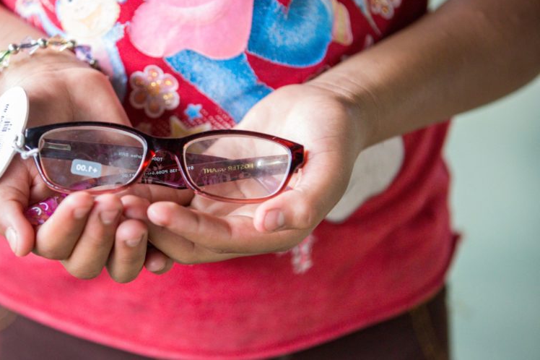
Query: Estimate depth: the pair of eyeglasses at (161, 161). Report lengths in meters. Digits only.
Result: 0.491
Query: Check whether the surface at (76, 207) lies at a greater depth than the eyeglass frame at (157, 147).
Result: No.
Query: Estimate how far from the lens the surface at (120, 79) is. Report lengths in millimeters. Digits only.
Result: 488
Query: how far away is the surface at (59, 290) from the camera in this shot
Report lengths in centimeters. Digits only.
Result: 51.5
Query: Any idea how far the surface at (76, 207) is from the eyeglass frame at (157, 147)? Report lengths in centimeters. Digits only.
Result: 8.5
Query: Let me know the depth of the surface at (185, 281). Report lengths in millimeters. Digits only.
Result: 496
